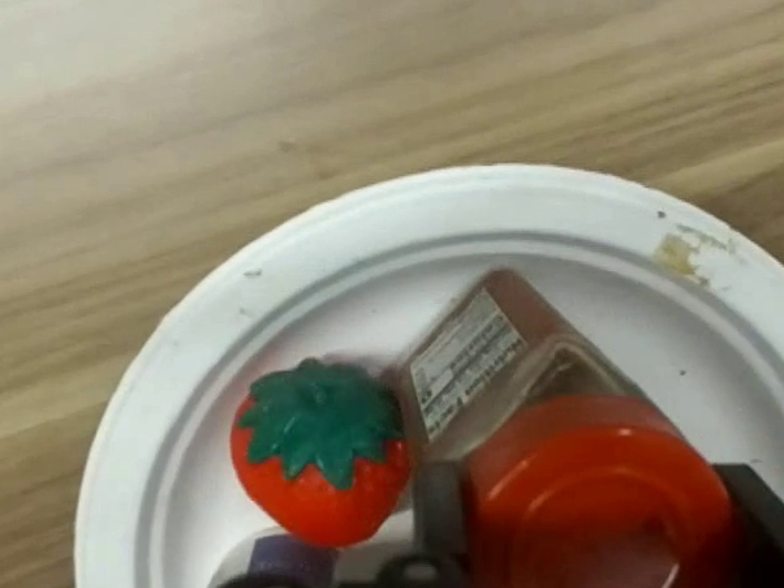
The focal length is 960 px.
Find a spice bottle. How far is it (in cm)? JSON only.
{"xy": [597, 498], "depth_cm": 14.7}
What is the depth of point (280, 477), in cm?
21.6
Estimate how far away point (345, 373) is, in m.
0.226
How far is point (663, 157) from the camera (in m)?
0.240
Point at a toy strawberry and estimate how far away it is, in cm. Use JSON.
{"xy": [319, 453], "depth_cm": 21.3}
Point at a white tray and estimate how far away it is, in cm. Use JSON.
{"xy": [666, 286], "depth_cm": 23.6}
